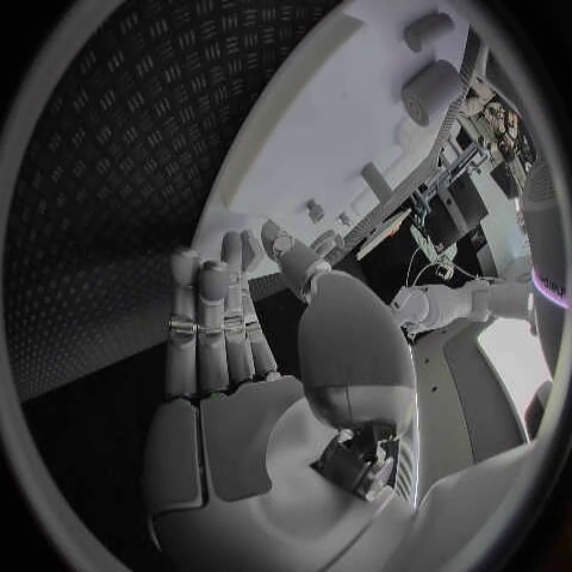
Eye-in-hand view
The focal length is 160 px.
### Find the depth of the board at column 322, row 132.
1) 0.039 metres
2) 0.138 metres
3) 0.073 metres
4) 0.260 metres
3

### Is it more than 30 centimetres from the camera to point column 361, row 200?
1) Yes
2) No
2

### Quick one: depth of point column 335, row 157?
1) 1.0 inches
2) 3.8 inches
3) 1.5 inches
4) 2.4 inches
2

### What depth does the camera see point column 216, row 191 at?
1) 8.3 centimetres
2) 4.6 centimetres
1

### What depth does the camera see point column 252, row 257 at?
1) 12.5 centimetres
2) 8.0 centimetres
1

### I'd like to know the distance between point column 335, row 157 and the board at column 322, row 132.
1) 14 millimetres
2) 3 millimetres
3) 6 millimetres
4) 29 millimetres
4

